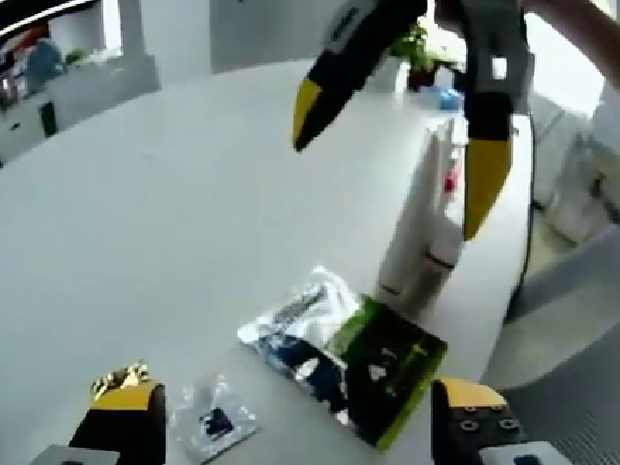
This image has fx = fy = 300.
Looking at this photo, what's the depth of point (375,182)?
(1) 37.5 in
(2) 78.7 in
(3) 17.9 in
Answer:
(3)
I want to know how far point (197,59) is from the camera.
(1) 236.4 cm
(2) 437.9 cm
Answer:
(1)
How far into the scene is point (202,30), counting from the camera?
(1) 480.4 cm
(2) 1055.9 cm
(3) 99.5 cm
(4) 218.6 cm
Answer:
(4)
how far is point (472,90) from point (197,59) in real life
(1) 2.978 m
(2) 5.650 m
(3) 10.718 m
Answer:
(1)
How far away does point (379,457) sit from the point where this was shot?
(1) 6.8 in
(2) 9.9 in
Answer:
(1)
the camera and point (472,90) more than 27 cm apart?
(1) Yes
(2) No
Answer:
(2)
